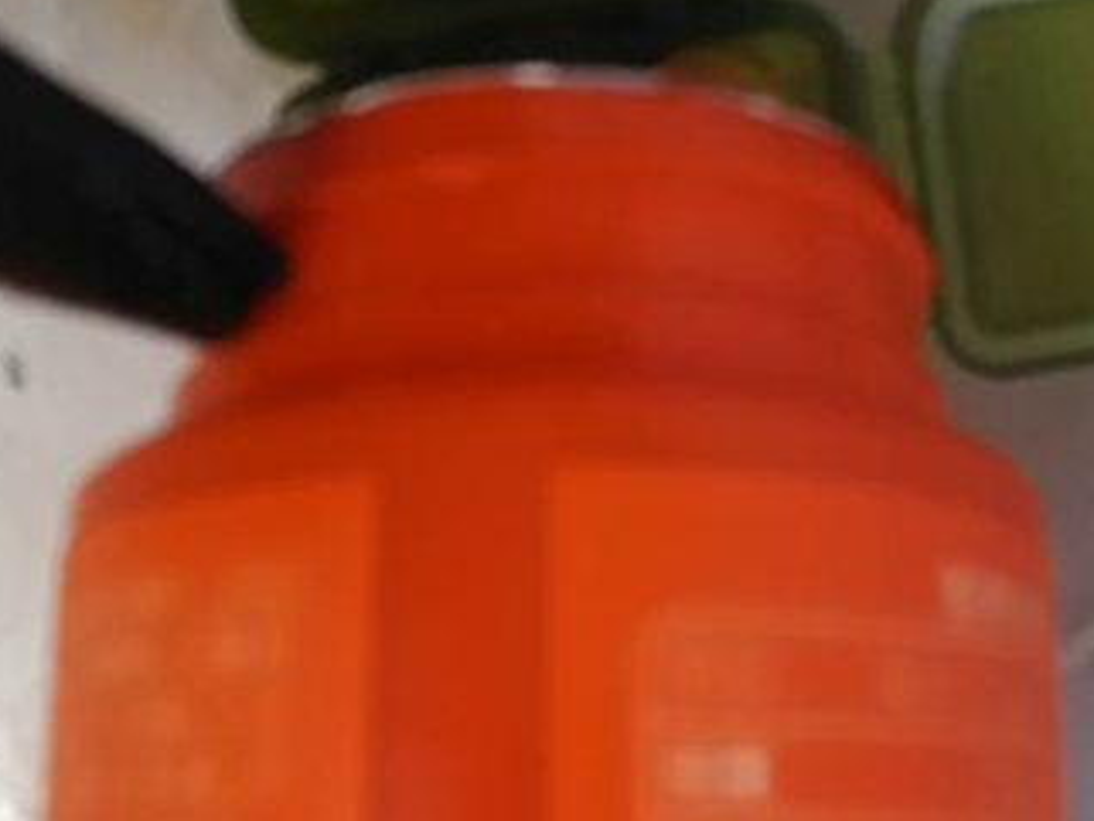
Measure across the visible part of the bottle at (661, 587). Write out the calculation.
Real size ≈ 4.6 cm
Opposite edges: (66, 587), (1047, 587)
Size in pixels = 1047 − 66 = 981 px
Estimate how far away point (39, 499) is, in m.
0.139
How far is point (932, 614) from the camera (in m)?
0.070
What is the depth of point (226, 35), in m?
0.135
